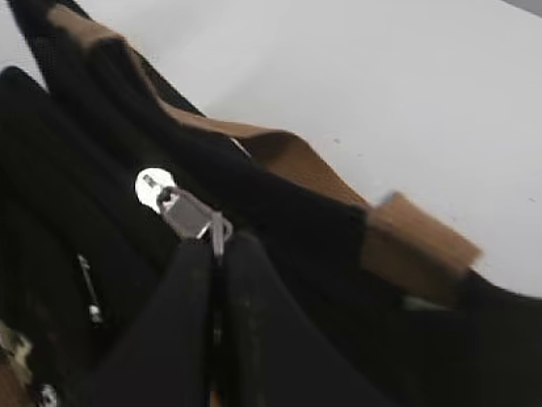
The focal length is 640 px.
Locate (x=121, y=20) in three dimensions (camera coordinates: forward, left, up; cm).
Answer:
(45.4, 10.8, 13.3)

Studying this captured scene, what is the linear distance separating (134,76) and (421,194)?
0.721 feet

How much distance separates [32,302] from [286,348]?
17.3cm

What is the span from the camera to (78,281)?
0.648 feet

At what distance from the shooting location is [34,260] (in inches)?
8.29

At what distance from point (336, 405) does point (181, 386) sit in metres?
0.017

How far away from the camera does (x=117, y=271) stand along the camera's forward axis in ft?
0.595

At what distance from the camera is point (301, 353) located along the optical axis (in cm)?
8.3

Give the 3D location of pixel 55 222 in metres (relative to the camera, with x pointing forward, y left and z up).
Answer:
(0.193, 0.065, -0.006)

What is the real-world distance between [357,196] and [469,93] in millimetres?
102

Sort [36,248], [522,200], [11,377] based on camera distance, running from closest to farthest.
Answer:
[36,248] < [11,377] < [522,200]

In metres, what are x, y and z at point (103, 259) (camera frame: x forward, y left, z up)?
(0.184, 0.048, -0.016)

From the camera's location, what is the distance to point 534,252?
1.147 ft

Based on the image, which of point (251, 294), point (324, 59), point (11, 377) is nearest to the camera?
point (251, 294)

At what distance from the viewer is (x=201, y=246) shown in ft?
0.374

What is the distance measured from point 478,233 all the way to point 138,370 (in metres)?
0.306

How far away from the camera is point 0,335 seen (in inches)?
10.23

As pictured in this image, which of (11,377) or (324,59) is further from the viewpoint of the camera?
(324,59)

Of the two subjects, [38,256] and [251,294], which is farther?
[38,256]

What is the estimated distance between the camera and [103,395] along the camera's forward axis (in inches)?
2.86

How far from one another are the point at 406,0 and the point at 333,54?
68mm

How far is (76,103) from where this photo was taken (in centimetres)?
18.5

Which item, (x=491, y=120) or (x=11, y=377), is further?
(x=491, y=120)
